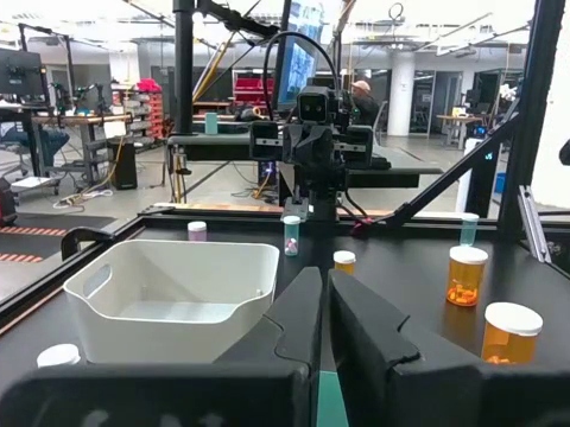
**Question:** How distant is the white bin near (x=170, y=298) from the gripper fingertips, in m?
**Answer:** 0.392 m

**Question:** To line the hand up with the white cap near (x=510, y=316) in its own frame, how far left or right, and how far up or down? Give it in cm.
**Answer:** Right: 19.1 cm, down: 15.1 cm

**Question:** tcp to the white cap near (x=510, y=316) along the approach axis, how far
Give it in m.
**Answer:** 0.204 m

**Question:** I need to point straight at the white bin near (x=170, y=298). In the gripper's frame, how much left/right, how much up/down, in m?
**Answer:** Left: 0.156 m, down: 0.194 m

